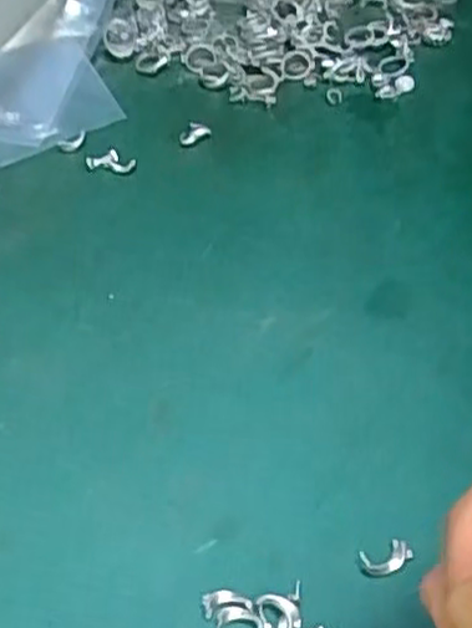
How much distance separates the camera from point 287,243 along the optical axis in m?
0.46

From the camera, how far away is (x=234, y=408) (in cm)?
37.8

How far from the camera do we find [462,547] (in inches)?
8.16

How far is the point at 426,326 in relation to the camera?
16.02 inches

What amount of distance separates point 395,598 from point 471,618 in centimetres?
12.3

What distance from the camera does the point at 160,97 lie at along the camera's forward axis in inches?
22.01

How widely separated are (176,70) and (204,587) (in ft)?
1.24

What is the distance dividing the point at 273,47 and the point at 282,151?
0.340 feet

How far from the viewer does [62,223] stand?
479 mm

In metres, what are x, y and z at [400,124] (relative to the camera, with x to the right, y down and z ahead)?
(0.101, -0.116, 0.516)

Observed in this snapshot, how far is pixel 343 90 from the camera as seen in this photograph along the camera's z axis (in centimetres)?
54.9

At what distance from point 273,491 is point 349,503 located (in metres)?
0.03

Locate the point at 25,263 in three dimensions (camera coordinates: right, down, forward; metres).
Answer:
(-0.113, -0.027, 0.452)

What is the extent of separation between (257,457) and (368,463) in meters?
0.05

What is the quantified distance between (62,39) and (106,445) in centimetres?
32.0

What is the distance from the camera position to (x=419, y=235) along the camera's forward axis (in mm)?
453

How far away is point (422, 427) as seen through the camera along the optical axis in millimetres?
365

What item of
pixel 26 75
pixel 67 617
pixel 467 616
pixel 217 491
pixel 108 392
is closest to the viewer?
pixel 467 616

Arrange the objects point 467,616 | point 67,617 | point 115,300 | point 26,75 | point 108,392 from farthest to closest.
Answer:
1. point 26,75
2. point 115,300
3. point 108,392
4. point 67,617
5. point 467,616

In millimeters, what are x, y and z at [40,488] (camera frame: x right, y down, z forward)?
(-83, 74, 355)

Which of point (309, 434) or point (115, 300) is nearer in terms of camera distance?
point (309, 434)

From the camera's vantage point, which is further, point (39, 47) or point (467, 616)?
point (39, 47)
